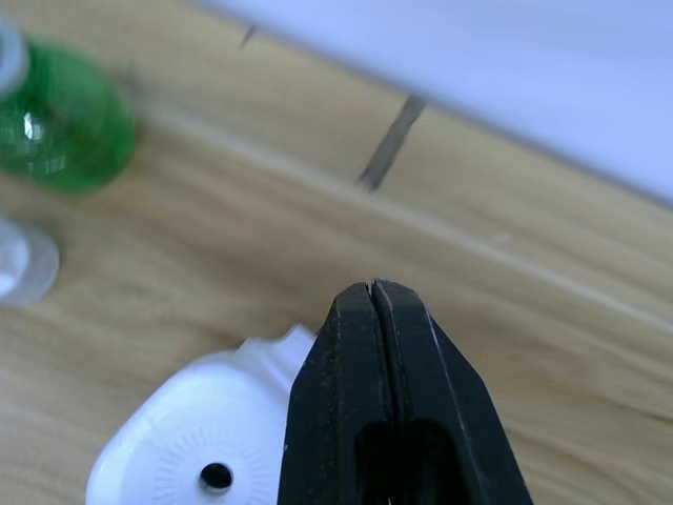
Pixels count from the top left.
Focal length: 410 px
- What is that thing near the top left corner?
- It looks like a green, see-through bottle with a pale cap.
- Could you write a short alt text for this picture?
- A black gripper points over a wood-grain surface with a few white and green objects around it.
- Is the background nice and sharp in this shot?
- No, it's quite blurry
- The point at (200, 446) vs point (483, 216), which is nearer the lens?
- The point at (200, 446)
